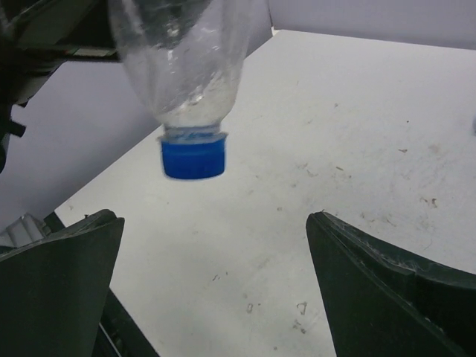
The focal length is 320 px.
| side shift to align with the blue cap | left 0.8 cm |
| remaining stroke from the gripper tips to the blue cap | 1.1 cm |
